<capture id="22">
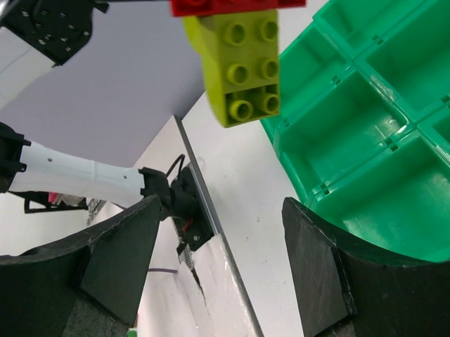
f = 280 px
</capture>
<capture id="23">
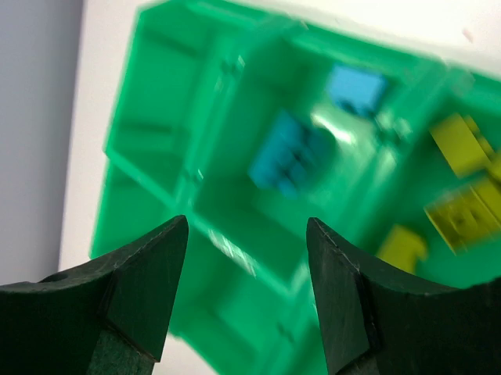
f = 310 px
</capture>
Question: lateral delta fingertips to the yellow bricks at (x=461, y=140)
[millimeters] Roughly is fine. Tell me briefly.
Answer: 130 mm right, roughly.

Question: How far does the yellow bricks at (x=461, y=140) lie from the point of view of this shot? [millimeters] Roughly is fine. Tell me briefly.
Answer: Roughly 185 mm from the viewpoint.

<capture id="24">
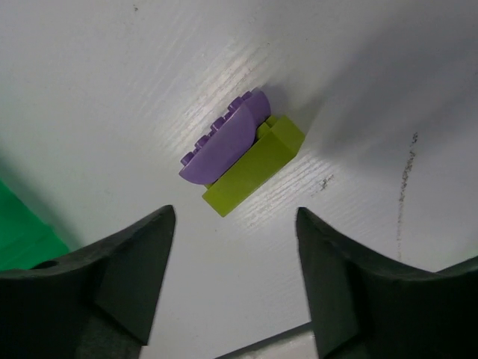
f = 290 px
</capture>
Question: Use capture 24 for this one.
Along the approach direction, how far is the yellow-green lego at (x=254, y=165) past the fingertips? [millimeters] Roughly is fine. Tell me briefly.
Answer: About 25 mm along the axis.

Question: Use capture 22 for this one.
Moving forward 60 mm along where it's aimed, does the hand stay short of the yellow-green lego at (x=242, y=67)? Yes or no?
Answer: no

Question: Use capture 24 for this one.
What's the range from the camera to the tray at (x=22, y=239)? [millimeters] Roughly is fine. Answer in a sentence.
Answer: The camera is 278 mm from the tray at (x=22, y=239).

